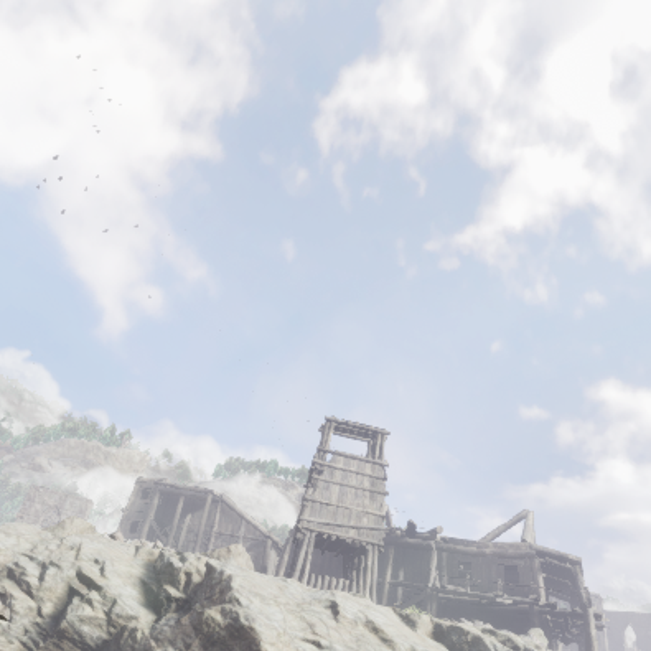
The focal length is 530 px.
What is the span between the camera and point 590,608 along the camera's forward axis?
22728mm

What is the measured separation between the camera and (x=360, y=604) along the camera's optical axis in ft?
48.6

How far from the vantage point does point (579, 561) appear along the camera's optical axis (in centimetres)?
2609

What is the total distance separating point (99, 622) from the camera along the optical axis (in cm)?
1260

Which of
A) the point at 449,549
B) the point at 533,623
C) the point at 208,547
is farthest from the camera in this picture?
the point at 208,547

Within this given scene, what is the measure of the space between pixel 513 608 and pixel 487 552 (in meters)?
3.54

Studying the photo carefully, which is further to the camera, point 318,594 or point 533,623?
point 533,623

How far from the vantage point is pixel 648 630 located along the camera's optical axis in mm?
61950

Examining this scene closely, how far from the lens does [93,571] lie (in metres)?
13.7

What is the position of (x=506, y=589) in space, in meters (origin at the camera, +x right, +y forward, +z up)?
(9.37, 26.31, -14.02)

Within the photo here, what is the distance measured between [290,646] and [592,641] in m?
16.9

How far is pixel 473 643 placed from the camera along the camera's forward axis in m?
15.0

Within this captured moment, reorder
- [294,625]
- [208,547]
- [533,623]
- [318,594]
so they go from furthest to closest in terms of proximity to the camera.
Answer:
[208,547]
[533,623]
[318,594]
[294,625]

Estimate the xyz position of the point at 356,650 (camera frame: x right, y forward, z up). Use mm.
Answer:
(790, 12539, -8434)

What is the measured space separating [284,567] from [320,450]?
11.8m

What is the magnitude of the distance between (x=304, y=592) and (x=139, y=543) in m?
5.75

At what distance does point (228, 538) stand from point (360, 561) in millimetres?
19580

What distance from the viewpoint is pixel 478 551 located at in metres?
27.9

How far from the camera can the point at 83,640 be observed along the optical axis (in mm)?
12364

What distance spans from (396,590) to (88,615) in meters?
19.8

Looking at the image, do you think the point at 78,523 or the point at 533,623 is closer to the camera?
the point at 78,523

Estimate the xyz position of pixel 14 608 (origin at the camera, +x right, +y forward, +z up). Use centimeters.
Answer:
(-814, 1247, -752)

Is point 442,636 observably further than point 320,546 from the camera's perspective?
No
